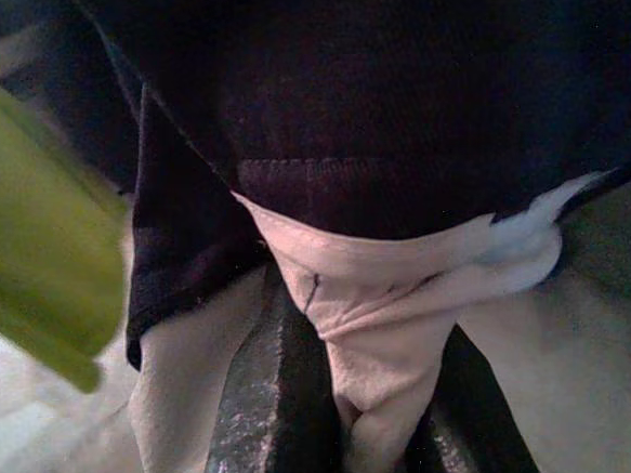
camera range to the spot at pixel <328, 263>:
6 centimetres
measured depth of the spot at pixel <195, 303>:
9 centimetres
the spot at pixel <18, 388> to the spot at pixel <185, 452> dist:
102 centimetres
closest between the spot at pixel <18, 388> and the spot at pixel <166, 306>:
The spot at pixel <166, 306>
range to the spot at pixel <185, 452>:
8 centimetres
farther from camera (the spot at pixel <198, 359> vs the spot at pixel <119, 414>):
The spot at pixel <119, 414>
